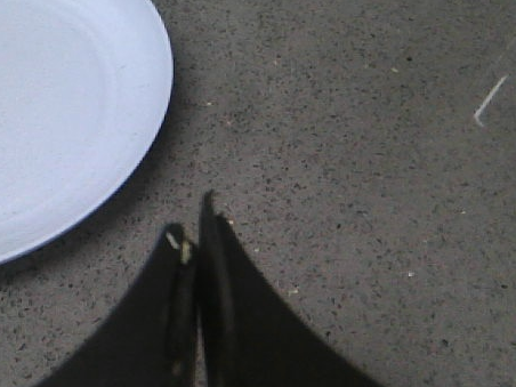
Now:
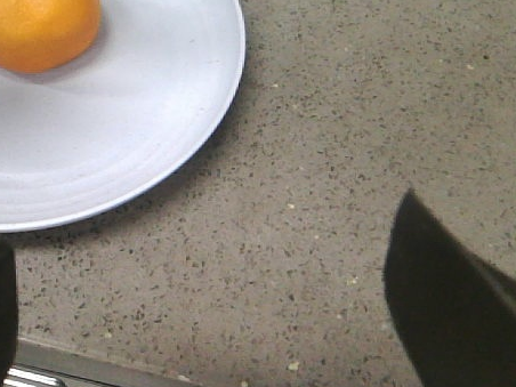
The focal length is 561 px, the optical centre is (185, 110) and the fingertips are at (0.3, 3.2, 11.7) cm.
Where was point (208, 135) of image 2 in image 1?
[140, 160]
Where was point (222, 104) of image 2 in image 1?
[152, 128]
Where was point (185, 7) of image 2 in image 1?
[114, 34]
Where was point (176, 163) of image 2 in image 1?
[108, 192]
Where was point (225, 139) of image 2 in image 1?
[162, 162]
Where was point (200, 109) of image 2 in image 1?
[133, 134]
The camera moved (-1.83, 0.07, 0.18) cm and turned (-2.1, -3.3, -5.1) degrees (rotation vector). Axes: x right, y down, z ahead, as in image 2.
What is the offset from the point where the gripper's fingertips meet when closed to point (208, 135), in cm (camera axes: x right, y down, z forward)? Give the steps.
Same point in image 1: (140, 160)
Lens distortion: small
Without the rotation = (140, 160) rotated by (2.1, 3.3, 5.1) degrees = (169, 136)
Shift in x = 169 - 208 = -39 px
Pixels from centre = 169 - 185 = -16 px
Depth = (focal length × move right - pixels from centre × move ahead) / shift = (561 × (-1.83) - (-16) × 0.18) / (-39) = (-1026.63 - (-2.88)) / (-39) = -1023.75 / (-39) = 26.2 cm
Right of the camera = (x - centre x) × depth / focal length = (208 - 185) × 26.2 / 561 = 1.1 cm
Down from the camera = (y - centre y) × depth / focal length = (135 - 110) × 26.2 / 561 = 1.2 cm
Offset = (right, down, depth) - fingertips = (1.1, 1.2, 26.2) - (0.3, 3.2, 11.7) = (0.8, -2.0, 14.5) cm
Between the fingers? no
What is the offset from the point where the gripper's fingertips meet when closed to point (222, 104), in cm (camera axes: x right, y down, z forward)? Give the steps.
Same point in image 1: (152, 128)
Lens distortion: small
Without the rotation = (152, 128) rotated by (2.1, 3.3, 5.1) degrees = (184, 106)
Shift in x = 184 - 222 = -38 px
Pixels from centre = 184 - 185 = -1 px
Depth = (focal length × move right - pixels from centre × move ahead) / shift = (561 × (-1.83) - (-1) × 0.18) / (-38) = (-1026.63 - (-0.18)) / (-38) = -1026.45 / (-38) = 27.0 cm
Right of the camera = (x - centre x) × depth / focal length = (222 - 185) × 27.0 / 561 = 1.8 cm
Down from the camera = (y - centre y) × depth / focal length = (104 - 110) × 27.0 / 561 = -0.3 cm
Offset = (right, down, depth) - fingertips = (1.8, -0.3, 27.0) - (0.3, 3.2, 11.7) = (1.5, -3.5, 15.3) cm
Between the fingers? no
